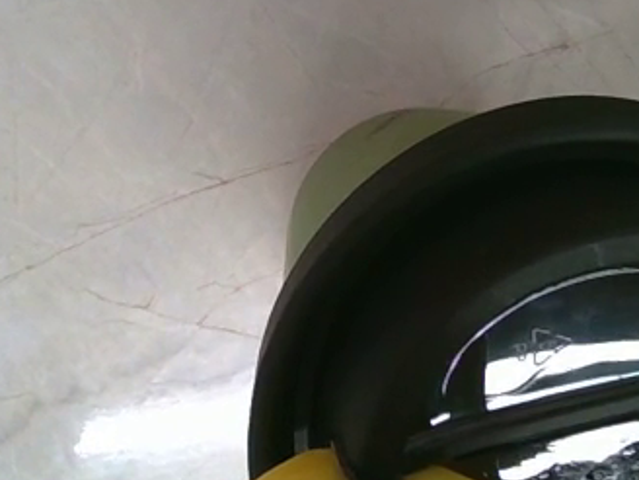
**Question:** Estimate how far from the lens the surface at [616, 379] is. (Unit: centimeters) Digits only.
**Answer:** 8.7

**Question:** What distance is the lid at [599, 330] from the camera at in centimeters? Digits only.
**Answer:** 8.5

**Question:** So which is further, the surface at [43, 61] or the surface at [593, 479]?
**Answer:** surface at [43, 61]

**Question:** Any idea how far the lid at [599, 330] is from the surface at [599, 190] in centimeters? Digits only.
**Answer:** 1.6

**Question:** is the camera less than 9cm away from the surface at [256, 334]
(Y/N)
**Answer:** N

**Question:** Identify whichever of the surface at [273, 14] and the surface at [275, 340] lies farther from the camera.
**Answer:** surface at [273, 14]

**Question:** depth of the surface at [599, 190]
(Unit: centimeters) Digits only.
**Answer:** 8.6

